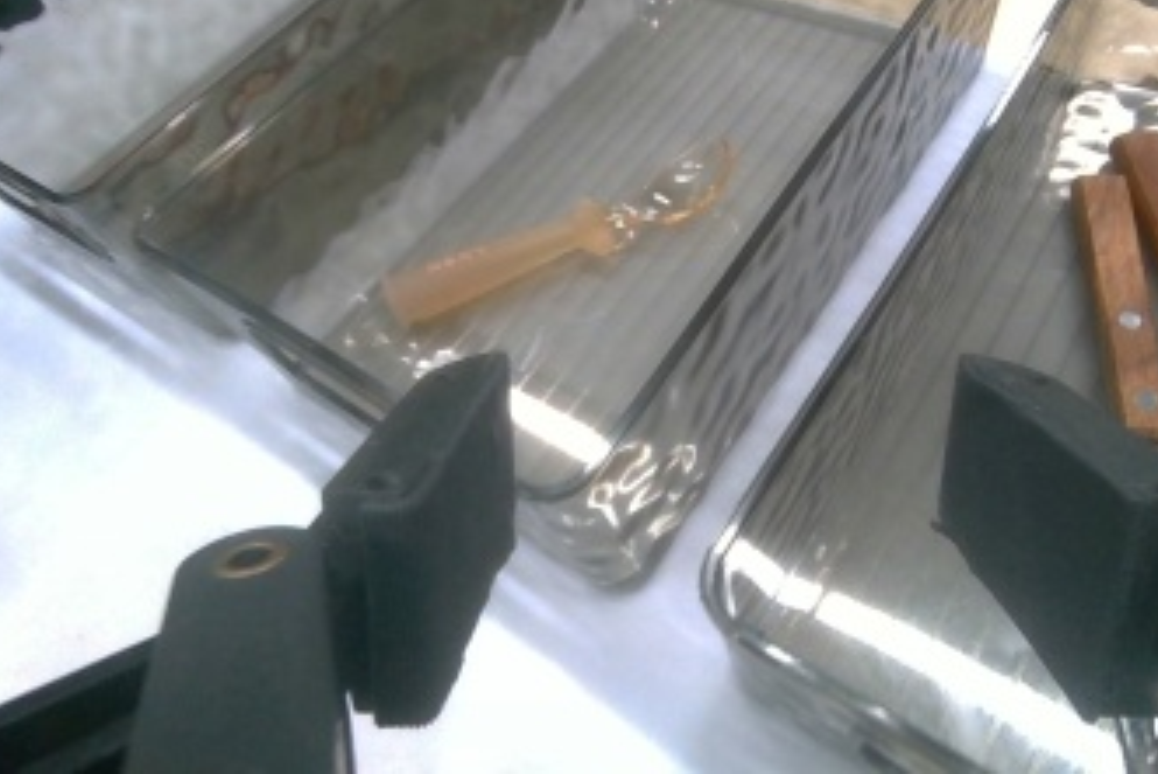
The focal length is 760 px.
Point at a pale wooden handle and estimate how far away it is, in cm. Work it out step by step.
Position in the image: (432, 288)
Edges: (389, 304), (606, 224)
Span in the image = sqrt((606 - 389)^2 + (304 - 224)^2) = 231 px
True span: about 7.9 cm
Distance from the camera = focal length * true span / span in the image = 760 * 7.9 / 231 = 26.0 cm
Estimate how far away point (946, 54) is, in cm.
24.8
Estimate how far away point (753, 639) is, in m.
0.125
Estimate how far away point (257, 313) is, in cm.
18.2
